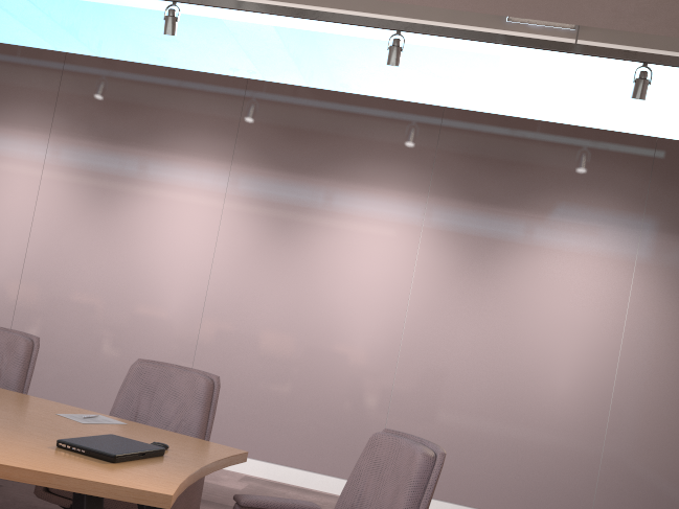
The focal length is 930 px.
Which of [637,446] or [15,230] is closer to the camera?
[637,446]

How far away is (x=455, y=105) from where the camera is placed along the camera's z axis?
24.4ft

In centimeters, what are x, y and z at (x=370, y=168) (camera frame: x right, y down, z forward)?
(24, -66, 715)

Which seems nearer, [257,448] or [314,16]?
[314,16]

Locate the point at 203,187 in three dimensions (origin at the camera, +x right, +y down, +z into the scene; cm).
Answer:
(-108, -53, 729)

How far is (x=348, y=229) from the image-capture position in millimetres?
7130

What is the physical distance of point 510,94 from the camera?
24.3ft

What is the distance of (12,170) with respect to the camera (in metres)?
7.50

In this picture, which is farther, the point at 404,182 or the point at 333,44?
the point at 333,44

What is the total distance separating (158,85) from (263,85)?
0.86m

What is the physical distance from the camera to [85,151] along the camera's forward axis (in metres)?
7.44

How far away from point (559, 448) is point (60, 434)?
4532mm

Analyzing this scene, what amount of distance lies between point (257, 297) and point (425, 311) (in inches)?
50.7

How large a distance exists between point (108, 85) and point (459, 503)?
4.27m

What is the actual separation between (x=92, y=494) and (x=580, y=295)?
4.99 m

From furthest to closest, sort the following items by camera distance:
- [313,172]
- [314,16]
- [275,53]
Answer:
[275,53] → [313,172] → [314,16]

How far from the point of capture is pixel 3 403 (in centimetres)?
355

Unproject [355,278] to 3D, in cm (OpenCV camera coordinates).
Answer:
(12, 18, 709)

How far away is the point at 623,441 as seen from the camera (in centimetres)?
676

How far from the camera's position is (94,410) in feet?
23.8

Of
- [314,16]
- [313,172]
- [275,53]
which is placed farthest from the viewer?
[275,53]

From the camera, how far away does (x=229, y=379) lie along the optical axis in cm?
714

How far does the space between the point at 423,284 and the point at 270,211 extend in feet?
4.29
